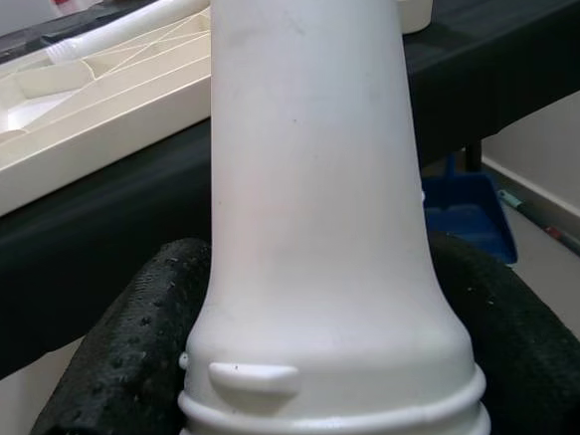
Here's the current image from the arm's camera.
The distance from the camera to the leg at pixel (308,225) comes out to 6.1 cm.
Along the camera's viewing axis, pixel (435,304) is 6.3 cm out.
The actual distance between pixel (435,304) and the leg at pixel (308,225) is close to 2.3 cm.
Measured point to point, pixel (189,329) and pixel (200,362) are 0.8 cm apart.
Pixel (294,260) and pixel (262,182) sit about 1.3 cm from each other.
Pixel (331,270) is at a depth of 6.0 cm.
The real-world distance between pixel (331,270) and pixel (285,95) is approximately 2.8 cm.
